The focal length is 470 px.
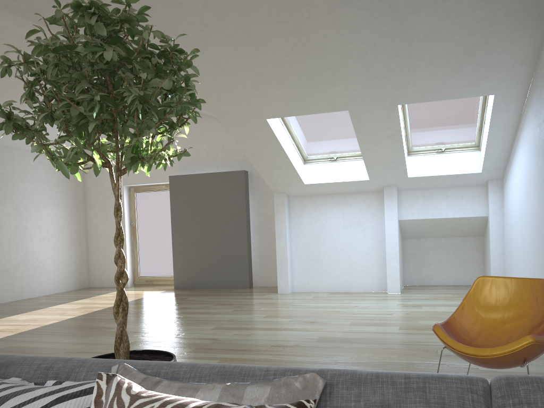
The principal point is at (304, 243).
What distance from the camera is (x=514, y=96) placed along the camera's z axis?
5231mm

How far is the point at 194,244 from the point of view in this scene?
9.23 meters

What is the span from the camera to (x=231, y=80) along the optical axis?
5.27 metres

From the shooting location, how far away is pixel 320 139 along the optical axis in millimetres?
7056

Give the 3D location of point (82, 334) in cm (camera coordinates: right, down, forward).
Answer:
(-249, 102, 528)

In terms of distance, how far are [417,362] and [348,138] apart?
13.6 feet

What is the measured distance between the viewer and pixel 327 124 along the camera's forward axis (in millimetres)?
6660

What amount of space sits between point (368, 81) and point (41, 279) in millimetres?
7371

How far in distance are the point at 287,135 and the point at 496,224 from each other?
340 centimetres

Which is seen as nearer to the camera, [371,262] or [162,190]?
[371,262]

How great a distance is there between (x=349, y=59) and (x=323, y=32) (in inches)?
18.0

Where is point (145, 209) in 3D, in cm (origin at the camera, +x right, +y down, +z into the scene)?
(-340, -72, 1008)

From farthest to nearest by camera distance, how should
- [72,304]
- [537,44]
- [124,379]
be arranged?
1. [72,304]
2. [537,44]
3. [124,379]

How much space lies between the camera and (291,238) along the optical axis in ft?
26.7

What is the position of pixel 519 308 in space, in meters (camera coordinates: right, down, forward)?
(1.35, 0.41, 2.96)

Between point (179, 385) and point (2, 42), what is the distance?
6575 millimetres

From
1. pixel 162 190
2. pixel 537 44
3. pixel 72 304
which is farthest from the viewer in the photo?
pixel 162 190

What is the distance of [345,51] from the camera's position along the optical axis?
4.73m

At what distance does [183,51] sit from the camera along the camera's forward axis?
6.49 ft

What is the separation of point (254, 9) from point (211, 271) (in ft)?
18.7

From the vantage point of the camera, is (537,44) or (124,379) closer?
(124,379)

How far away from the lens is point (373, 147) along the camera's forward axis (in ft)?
21.1
